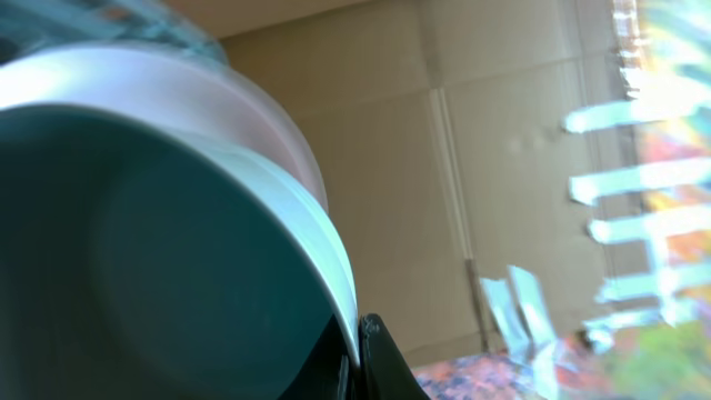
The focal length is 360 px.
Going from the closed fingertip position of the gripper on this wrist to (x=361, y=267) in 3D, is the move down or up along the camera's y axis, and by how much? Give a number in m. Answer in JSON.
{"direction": "down", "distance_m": 0.107}

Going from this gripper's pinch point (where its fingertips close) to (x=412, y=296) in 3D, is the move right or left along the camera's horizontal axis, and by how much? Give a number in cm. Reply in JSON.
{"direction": "right", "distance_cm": 12.2}

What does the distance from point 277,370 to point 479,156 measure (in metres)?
0.71

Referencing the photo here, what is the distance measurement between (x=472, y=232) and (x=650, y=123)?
45.0 centimetres

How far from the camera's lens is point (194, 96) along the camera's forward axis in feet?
0.60

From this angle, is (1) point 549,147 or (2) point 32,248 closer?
(2) point 32,248

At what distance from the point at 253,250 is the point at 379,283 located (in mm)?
676

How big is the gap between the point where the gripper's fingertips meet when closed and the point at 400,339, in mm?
751

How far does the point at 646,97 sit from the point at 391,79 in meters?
0.55

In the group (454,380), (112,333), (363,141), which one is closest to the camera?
(112,333)

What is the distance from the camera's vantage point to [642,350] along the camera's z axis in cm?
81.8

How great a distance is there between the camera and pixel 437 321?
2.595ft

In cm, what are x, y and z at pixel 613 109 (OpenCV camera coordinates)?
(54.9, -19.6, 76.3)

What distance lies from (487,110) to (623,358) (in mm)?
651

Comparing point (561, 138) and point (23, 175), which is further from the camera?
point (561, 138)

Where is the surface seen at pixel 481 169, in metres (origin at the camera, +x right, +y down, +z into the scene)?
(0.263, -0.067, 0.761)

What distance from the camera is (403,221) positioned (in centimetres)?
76.4

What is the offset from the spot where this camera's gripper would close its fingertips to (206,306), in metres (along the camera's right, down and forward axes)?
(-0.053, 0.004, 0.034)

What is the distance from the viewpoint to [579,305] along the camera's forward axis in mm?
805

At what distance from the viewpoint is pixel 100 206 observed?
0.405 ft

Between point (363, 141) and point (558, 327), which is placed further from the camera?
point (558, 327)

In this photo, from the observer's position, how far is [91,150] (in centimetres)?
11.3

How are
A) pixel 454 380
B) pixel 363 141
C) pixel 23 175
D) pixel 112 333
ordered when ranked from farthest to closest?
pixel 454 380 > pixel 363 141 > pixel 112 333 > pixel 23 175

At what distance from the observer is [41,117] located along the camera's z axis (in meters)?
0.10

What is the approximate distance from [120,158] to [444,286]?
2.449ft

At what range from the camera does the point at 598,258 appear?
796mm

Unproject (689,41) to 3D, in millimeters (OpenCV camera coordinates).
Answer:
(704, -337, 758)
